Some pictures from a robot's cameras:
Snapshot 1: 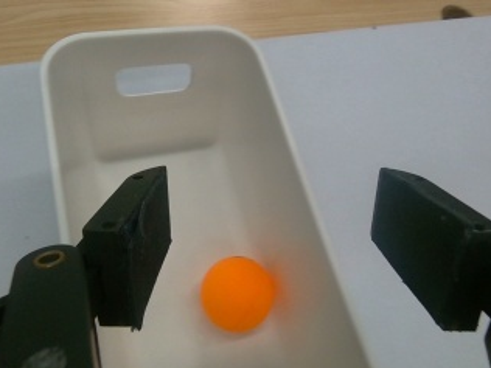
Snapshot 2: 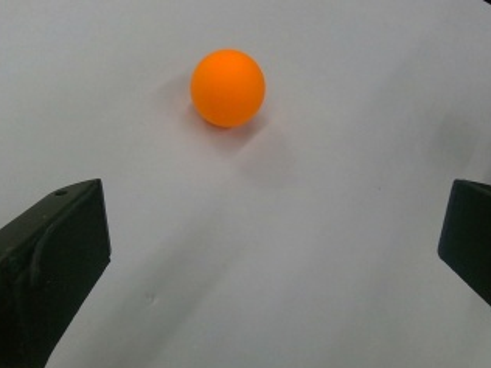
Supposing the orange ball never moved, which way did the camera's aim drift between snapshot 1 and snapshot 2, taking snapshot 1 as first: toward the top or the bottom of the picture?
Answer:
The bottom
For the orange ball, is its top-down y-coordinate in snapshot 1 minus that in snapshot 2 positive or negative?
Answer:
Positive
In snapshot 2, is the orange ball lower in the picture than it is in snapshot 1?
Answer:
No
